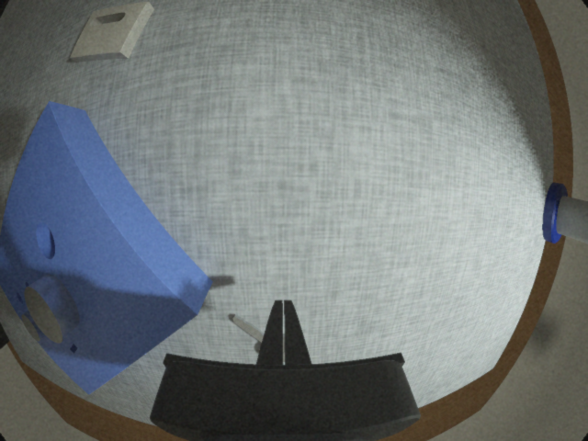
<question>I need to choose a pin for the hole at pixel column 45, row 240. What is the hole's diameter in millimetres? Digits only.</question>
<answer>25</answer>
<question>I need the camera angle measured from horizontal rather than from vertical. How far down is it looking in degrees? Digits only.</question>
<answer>76</answer>
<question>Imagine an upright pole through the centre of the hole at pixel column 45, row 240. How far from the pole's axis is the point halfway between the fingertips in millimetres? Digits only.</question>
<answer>163</answer>
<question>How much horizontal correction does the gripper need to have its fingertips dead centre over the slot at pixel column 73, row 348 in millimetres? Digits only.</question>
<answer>186</answer>
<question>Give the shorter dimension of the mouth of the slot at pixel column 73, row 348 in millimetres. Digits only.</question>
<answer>5</answer>
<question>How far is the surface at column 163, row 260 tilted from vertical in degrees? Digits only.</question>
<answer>0</answer>
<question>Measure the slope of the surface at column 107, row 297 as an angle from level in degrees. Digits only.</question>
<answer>0</answer>
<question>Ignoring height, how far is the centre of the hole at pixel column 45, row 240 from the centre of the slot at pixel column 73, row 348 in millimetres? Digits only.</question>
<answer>96</answer>
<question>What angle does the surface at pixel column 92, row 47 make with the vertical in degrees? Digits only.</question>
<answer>90</answer>
